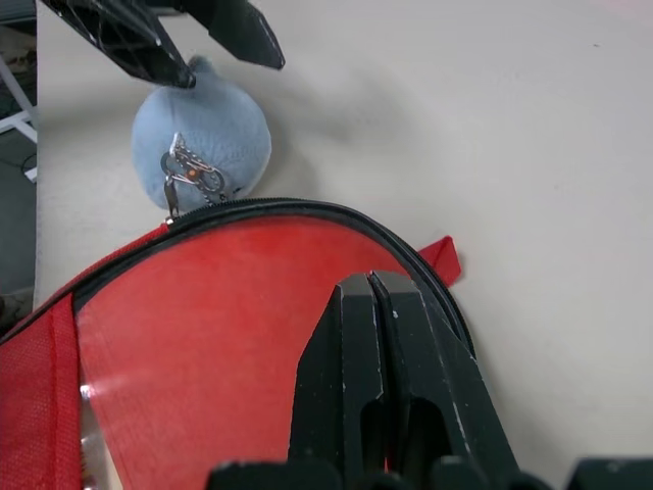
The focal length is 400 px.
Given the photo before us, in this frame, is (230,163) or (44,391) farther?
(230,163)

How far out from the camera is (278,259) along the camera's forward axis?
19.6cm

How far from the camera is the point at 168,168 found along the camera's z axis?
0.677 feet

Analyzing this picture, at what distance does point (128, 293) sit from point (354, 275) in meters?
0.140

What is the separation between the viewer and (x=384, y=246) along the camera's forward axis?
19.9 cm

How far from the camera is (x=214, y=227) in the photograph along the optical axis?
0.685 feet

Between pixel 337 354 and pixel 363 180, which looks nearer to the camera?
pixel 337 354

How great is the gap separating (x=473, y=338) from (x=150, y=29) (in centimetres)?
19.7

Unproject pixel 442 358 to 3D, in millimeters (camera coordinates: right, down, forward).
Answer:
(20, 19, 67)

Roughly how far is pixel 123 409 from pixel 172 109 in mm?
146

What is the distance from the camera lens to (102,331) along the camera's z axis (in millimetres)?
174

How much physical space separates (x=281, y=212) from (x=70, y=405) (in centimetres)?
12.4

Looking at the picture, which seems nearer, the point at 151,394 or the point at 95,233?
the point at 151,394

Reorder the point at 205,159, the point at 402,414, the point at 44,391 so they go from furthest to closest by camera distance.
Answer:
the point at 205,159, the point at 44,391, the point at 402,414

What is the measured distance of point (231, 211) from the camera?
211 mm

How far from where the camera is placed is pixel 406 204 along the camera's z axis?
241mm

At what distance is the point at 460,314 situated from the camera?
0.602ft

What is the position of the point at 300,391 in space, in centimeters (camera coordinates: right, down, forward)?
(-0.4, 2.4, 6.4)

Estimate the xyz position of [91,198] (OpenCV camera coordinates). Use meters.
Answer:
(-0.146, -0.029, 0.250)

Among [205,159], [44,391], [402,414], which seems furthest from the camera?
[205,159]

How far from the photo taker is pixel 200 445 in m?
0.146

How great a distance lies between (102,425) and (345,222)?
0.138 m

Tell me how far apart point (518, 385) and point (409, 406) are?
0.450 feet
